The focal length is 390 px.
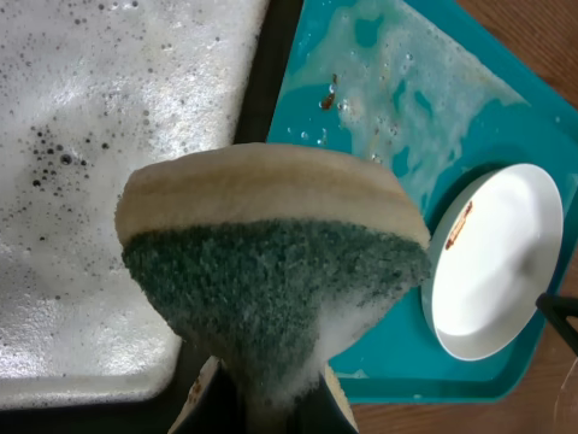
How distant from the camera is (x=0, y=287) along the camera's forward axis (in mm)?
173

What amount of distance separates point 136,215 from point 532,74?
1.216 feet

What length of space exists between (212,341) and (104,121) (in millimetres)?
149

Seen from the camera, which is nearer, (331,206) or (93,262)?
(331,206)

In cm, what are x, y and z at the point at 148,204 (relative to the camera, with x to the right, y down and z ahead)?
(-2.7, -0.2, 7.4)

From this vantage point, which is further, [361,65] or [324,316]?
[361,65]

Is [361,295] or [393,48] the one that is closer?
[361,295]

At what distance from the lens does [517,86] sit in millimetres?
345

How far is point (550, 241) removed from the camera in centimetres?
42.3

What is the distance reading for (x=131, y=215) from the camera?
0.075 meters

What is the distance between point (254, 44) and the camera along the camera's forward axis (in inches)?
8.22

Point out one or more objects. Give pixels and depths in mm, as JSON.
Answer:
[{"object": "sponge", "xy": [276, 261], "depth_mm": 68}]

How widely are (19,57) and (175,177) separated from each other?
13.8 centimetres

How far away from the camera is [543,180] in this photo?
1.271 ft

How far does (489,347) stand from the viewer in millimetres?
408

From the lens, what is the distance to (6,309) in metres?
0.177

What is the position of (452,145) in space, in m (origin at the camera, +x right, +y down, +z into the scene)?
(0.132, -0.058, 0.325)

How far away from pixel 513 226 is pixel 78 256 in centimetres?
38.5
